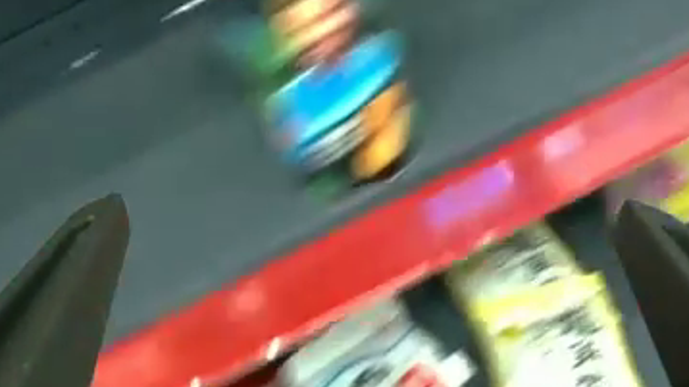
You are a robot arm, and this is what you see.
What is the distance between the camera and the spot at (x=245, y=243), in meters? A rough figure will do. Close to 0.31m.
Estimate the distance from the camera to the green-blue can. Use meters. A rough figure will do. It's 0.26m away.
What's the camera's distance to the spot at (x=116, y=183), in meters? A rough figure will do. About 0.39m.
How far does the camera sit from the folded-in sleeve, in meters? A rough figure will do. No folded-in sleeve in view, so I can't say.
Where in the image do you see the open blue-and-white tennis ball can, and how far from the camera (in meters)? I don't see the open blue-and-white tennis ball can anywhere in the frame.
